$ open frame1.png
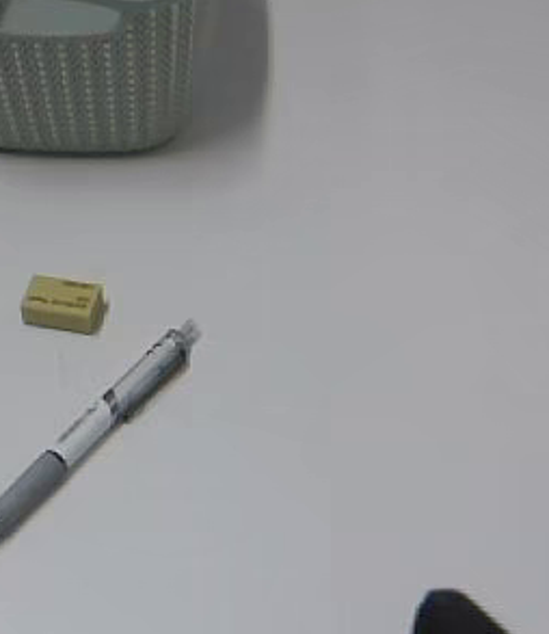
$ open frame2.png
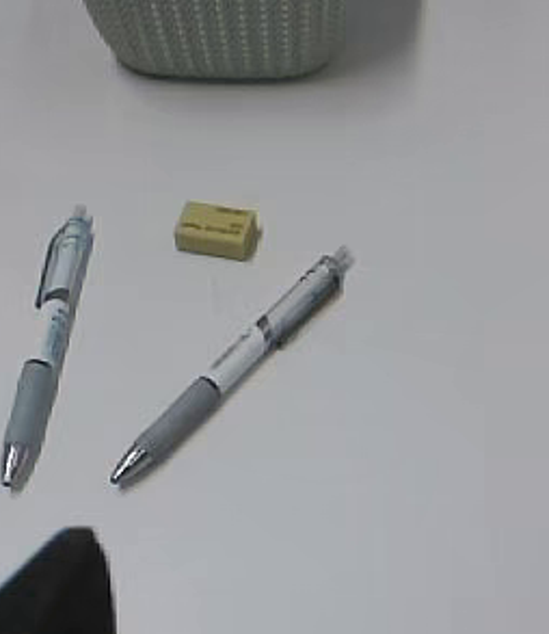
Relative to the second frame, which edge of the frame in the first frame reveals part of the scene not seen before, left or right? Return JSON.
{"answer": "right"}
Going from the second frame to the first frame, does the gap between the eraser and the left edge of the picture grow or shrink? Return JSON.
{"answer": "shrink"}
